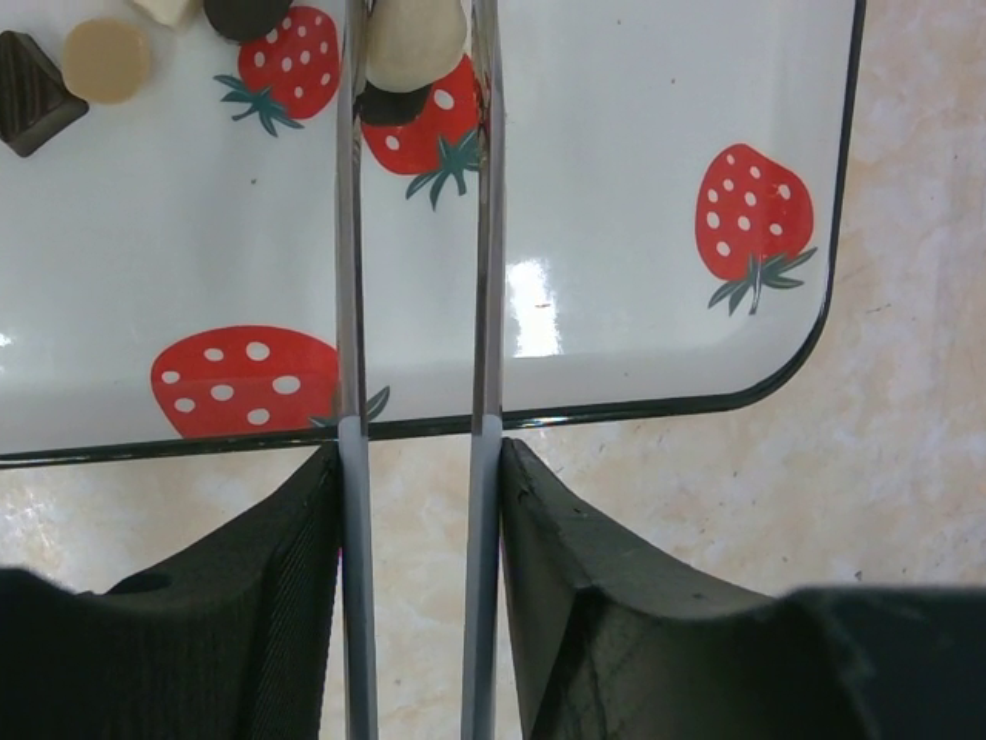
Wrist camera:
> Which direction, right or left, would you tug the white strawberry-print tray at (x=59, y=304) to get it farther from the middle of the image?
left
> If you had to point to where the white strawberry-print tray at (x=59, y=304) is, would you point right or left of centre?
left
